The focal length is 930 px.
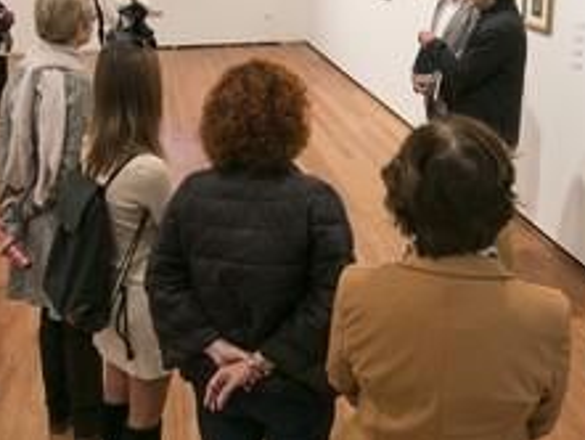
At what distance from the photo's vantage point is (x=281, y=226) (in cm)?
202

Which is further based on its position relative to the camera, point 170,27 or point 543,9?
point 170,27

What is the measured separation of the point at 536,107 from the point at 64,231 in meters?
3.88

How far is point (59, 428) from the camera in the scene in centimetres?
361

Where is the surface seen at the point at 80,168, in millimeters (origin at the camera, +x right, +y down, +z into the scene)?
(-602, -146, 2711)

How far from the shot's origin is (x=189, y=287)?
2182mm

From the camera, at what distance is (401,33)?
9.13 m

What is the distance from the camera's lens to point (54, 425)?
11.9ft

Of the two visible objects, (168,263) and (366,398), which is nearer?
(366,398)

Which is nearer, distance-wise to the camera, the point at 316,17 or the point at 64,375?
the point at 64,375

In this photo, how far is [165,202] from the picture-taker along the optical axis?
2.52m

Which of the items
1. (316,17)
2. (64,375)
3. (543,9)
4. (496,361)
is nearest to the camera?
(496,361)

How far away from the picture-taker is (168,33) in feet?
45.4

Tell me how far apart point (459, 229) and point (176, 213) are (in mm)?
792

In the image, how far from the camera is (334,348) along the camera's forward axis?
66.1 inches

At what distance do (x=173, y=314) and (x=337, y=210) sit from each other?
46 cm

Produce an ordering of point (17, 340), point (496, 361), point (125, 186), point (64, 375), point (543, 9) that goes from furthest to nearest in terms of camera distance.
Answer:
point (543, 9) → point (17, 340) → point (64, 375) → point (125, 186) → point (496, 361)

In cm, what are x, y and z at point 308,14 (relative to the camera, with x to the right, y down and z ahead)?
(25, -308, 1414)

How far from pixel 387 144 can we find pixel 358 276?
676cm

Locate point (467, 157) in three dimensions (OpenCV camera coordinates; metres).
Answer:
(0.29, -0.10, 1.52)

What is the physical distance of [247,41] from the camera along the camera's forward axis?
46.7 ft

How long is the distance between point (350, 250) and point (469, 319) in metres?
0.62

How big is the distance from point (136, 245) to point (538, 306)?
1331mm
